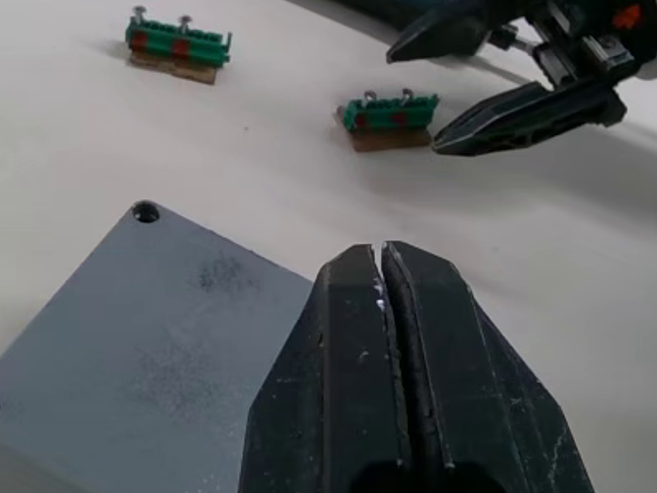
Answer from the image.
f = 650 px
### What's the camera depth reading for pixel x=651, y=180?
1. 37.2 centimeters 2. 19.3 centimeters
1

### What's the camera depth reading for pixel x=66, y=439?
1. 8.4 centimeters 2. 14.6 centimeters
2

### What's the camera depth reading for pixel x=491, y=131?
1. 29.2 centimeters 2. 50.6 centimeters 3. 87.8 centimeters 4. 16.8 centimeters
1

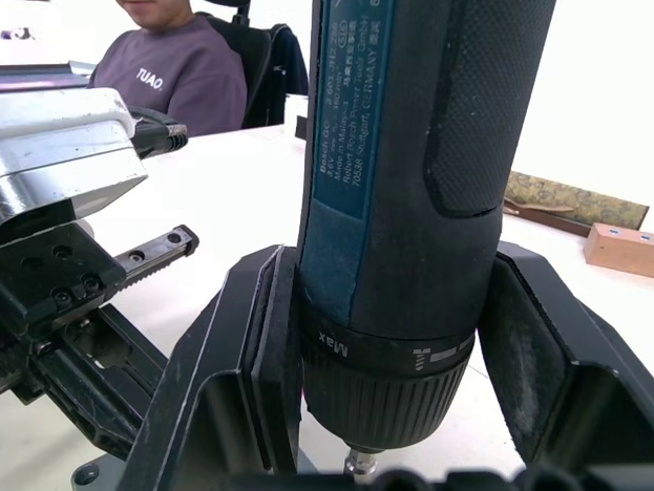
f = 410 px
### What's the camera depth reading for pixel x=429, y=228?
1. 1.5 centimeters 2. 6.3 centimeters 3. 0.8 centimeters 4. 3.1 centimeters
2

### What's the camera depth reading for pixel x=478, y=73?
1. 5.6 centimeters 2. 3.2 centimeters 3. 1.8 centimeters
1

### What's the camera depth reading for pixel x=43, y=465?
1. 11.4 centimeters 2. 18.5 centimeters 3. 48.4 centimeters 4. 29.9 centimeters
2

